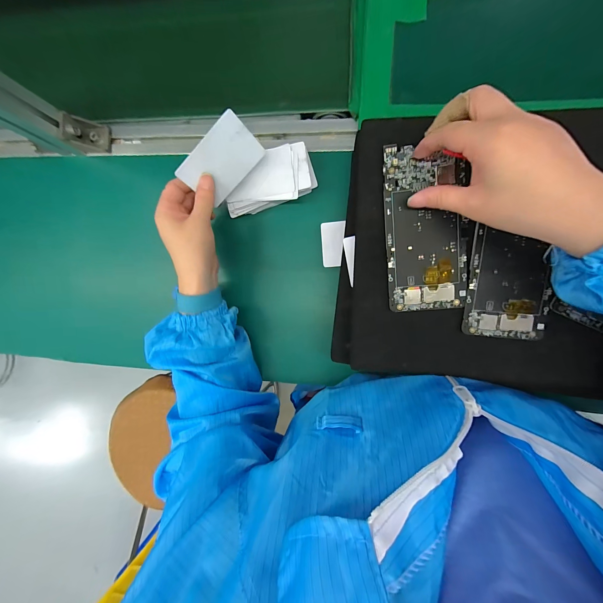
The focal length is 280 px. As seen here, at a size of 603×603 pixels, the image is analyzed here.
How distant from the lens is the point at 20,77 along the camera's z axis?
0.656m

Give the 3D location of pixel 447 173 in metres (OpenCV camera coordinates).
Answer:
(0.134, -0.118, 0.255)

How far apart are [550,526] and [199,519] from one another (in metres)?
0.228

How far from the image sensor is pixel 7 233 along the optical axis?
687mm

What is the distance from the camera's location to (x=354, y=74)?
1.109ft

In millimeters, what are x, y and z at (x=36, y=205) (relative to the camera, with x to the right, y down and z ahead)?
(-668, -243, 699)

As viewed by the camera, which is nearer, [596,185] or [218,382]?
[596,185]

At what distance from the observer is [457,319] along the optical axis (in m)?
0.274

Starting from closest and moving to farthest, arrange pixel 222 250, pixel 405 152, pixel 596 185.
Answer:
pixel 596 185
pixel 405 152
pixel 222 250

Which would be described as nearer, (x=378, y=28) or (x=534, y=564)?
(x=534, y=564)

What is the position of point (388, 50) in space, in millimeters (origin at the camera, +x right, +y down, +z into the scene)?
(101, -291, 322)

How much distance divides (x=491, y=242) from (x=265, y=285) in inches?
10.24

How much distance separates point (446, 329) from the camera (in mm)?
277

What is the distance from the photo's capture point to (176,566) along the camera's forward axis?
0.186 meters

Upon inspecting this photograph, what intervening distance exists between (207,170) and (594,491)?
1.248 feet

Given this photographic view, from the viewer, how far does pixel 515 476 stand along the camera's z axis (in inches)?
7.27

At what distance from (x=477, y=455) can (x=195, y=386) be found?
0.263 m

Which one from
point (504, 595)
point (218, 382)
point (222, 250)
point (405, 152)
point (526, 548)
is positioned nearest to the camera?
point (504, 595)

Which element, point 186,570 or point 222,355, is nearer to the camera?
point 186,570

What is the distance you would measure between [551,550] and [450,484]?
0.180ft

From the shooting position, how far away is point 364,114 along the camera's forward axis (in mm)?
329

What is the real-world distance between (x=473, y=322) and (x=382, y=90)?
0.927 feet

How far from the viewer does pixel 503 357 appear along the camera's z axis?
27.7 cm
